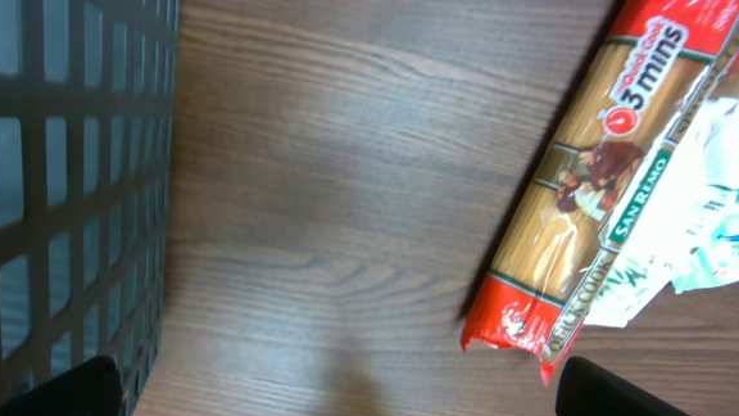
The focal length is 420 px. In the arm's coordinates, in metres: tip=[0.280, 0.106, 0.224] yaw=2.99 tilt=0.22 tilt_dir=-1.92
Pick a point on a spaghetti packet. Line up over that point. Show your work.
Spaghetti packet: pixel (667, 52)
Spot straight below the gripper: (317, 201)
Error right in the image ≈ 0.224 m
Error up in the image ≈ 0.106 m
Image right, in the arm's axes = (cos(yaw), sin(yaw)) = (cos(2.99), sin(2.99)) = (-0.989, 0.151)
Image up, in the arm's axes = (-sin(yaw), cos(yaw)) = (-0.151, -0.989)
Move = error right * image right + error up * image up = 0.224 * (-0.989, 0.151) + 0.106 * (-0.151, -0.989) = (-0.238, -0.071) m
Goal = tip + move = (0.280, 0.106) + (-0.238, -0.071) = (0.042, 0.035) m
Distance to move = sqrt((-0.238)^2 + (-0.071)^2) = 0.248 m
Already lined up (within 0.02 m)? 0.248 >= 0.02, so no
